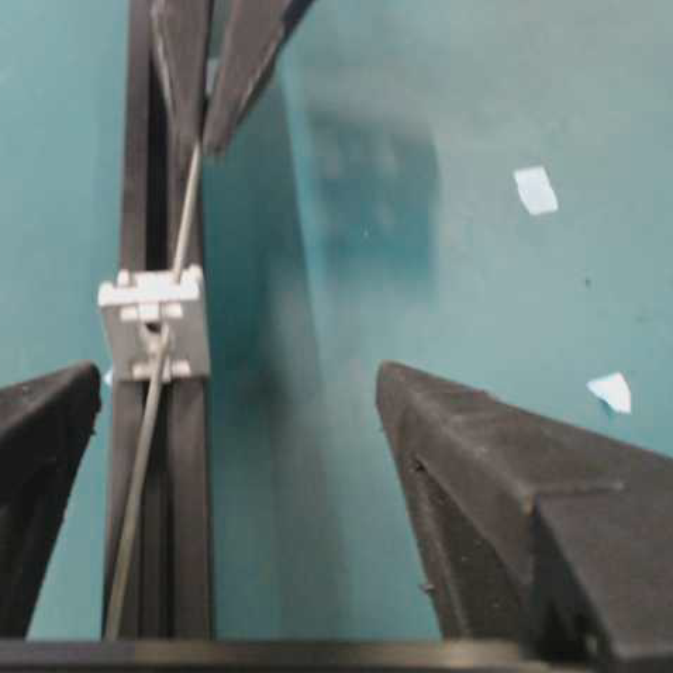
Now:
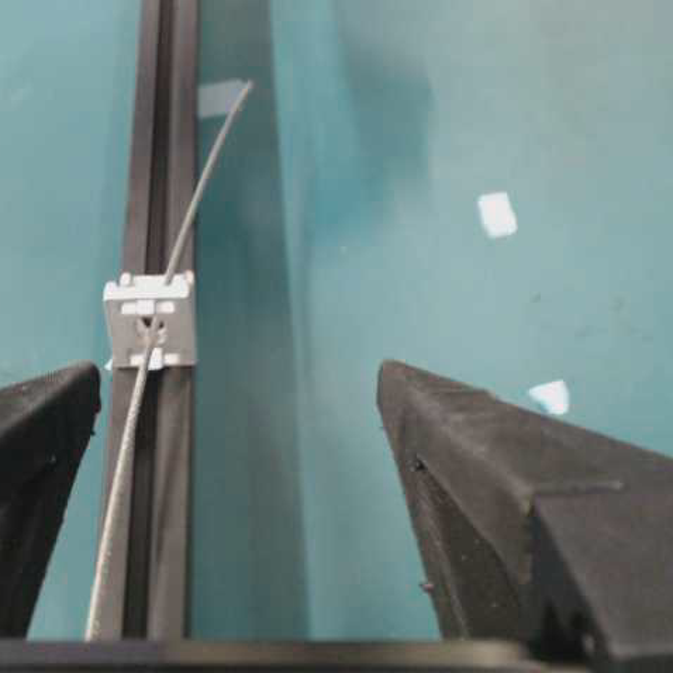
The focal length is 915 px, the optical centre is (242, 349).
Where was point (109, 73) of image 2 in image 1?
[98, 53]
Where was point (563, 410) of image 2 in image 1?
[626, 404]
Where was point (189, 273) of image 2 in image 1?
[197, 269]
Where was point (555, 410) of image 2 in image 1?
[616, 409]
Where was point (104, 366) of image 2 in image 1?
[104, 375]
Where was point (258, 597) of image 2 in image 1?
[289, 639]
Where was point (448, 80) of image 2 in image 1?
[471, 47]
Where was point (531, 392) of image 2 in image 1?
[589, 385]
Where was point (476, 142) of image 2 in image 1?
[506, 113]
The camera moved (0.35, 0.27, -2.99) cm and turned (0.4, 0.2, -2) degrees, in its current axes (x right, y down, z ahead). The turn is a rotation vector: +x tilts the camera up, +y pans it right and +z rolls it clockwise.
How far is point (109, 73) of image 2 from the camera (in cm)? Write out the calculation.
In image 1: (98, 53)
Lens distortion: small
With the camera's turn undone = (98, 53) rotated by (-0.4, -0.2, 2) degrees = (105, 55)
Shift in y = 55 - 73 = -18 px
Pixels from centre = 55 - 349 = -294 px
Depth = (focal length * move down - pixels from centre * move ahead) / shift = (915 * 0.27 - (-294) * (-2.99)) / (-18) = (247.05 - 879.06) / (-18) = -632.01 / (-18) = 35.1 cm
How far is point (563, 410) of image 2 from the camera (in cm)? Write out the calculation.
In image 1: (626, 404)
Lens distortion: small
With the camera's turn undone = (626, 404) rotated by (-0.4, -0.2, 2) degrees = (620, 424)
Shift in x = 620 - 563 = 57 px
Pixels from centre = 620 - 242 = 378 px
Depth = (focal length * move right - pixels from centre * move ahead) / shift = (915 * 0.35 - 378 * (-2.99)) / 57 = (320.25 - (-1130.22)) / 57 = 1450.47 / 57 = 25.4 cm
